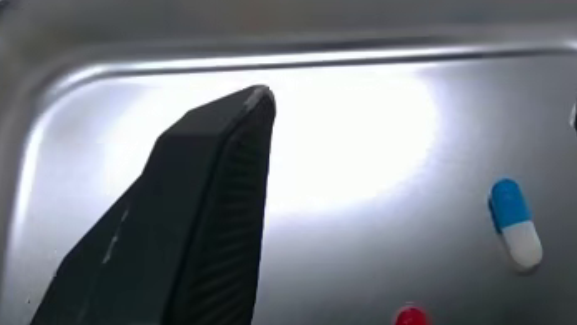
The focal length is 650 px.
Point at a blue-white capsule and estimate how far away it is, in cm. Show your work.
Location: (511, 214)
Edge pixels: (499, 181), (530, 270)
Size in the image = sqrt((530 - 499)^2 + (270 - 181)^2) = 94 px
Physical size: about 2.3 cm
Distance from the camera = focal length * physical size / size in the image = 650 * 2.3 / 94 = 15.9 cm
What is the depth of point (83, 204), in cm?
16.3
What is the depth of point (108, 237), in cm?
6.4
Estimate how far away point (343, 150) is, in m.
0.17
